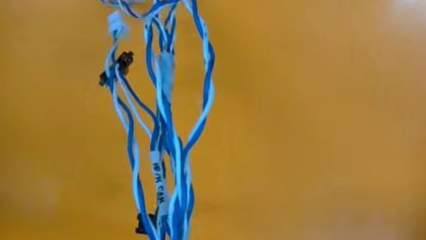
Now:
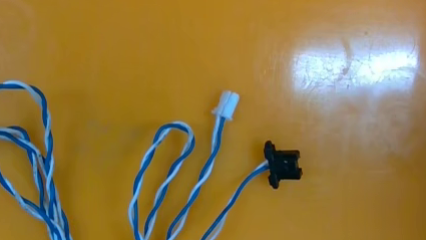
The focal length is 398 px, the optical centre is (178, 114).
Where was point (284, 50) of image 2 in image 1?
out of view
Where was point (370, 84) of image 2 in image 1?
out of view
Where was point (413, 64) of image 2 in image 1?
out of view
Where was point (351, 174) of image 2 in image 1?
out of view
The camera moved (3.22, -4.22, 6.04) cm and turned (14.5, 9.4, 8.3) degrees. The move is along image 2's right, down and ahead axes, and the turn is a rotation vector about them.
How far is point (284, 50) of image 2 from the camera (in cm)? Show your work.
Match in image 1: out of view, so can't triangulate
Estimated depth ≈ 12.9 cm
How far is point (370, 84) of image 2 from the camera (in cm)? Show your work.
Match in image 1: out of view, so can't triangulate
Estimated depth ≈ 13.3 cm
